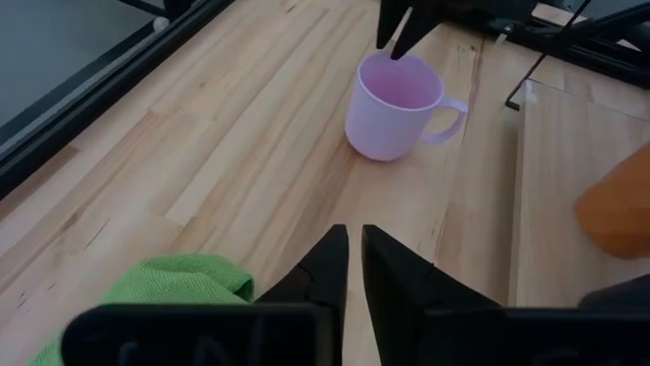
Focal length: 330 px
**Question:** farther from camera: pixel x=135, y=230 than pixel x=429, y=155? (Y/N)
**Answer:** N.

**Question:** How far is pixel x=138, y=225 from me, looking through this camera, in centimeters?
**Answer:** 29.6

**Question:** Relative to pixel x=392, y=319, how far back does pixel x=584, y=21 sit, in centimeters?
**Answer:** 45.7

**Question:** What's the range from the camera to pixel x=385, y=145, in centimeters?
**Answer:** 34.5

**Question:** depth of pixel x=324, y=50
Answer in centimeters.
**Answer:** 47.8

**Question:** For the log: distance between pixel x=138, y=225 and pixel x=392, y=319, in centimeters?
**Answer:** 29.0

